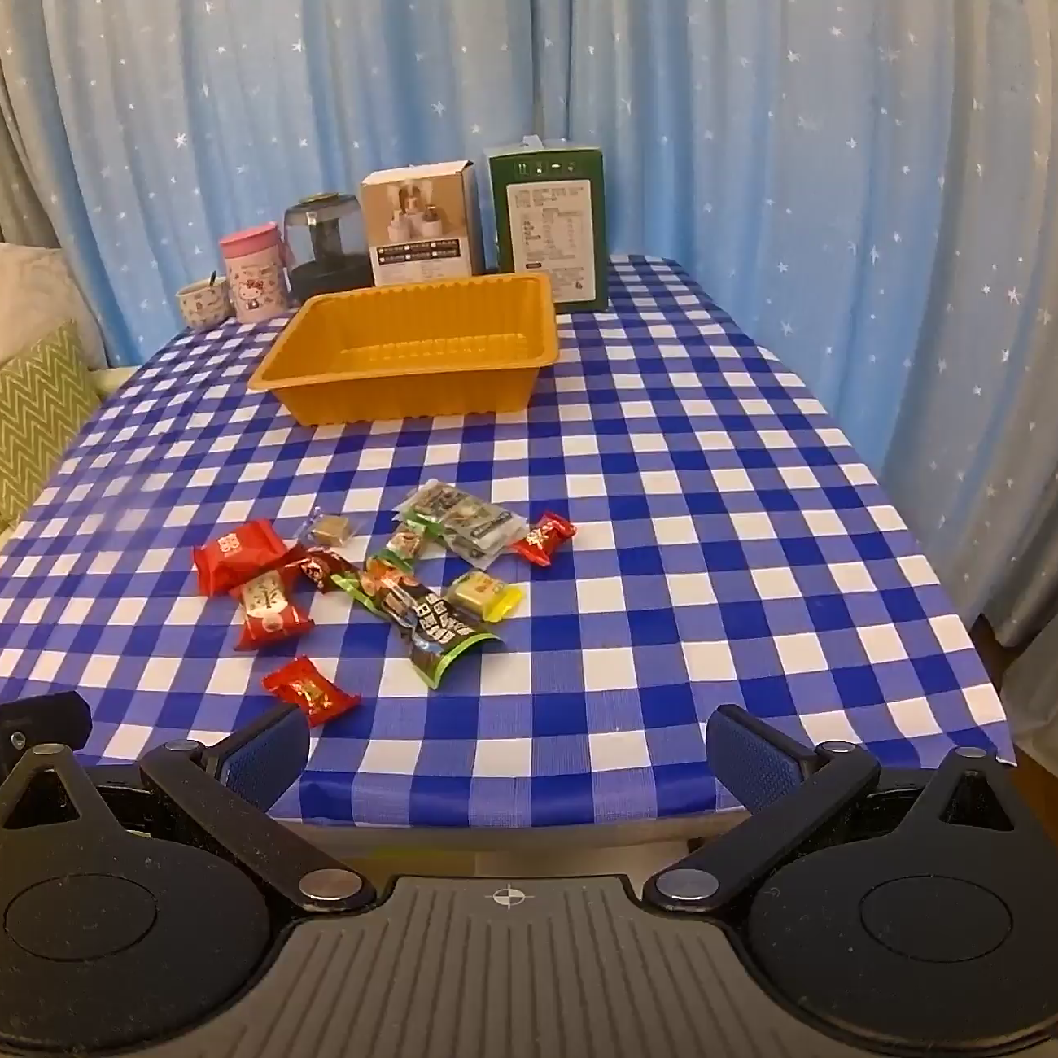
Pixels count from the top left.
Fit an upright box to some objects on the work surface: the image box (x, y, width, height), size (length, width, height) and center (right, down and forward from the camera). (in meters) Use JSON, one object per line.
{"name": "black green snack packet", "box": [356, 557, 143, 132], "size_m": [0.104, 0.040, 0.025], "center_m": [-0.068, 0.049, 0.342]}
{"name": "red snack packet", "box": [232, 566, 82, 84], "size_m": [0.050, 0.049, 0.027], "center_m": [-0.159, 0.050, 0.347]}
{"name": "clear plastic snack packet", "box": [443, 508, 84, 62], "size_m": [0.052, 0.027, 0.019], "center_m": [-0.026, 0.008, 0.390]}
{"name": "red snack packet", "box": [509, 512, 67, 55], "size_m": [0.035, 0.023, 0.017], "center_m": [0.010, 0.008, 0.389]}

